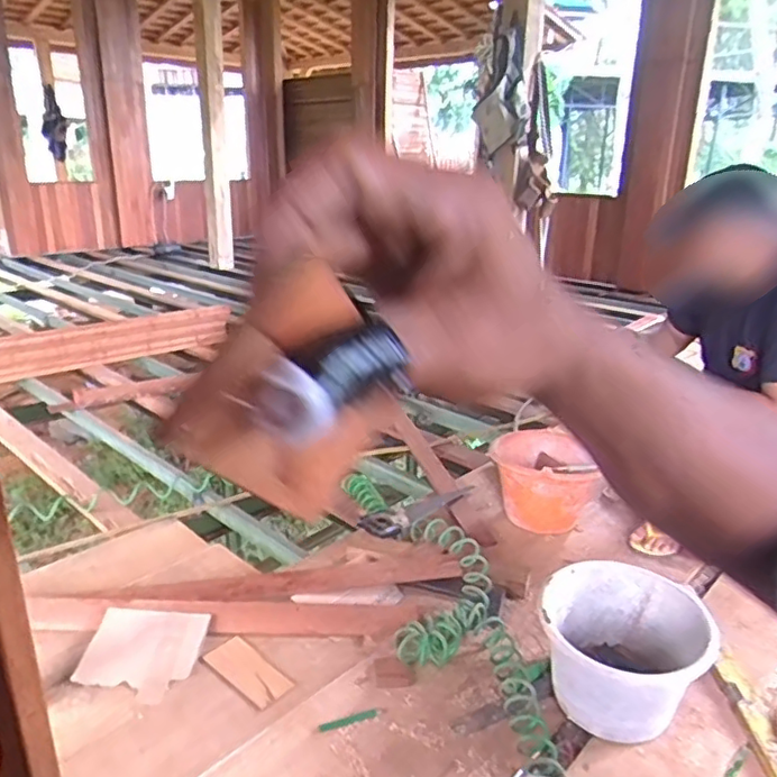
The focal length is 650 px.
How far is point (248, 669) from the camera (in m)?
1.230
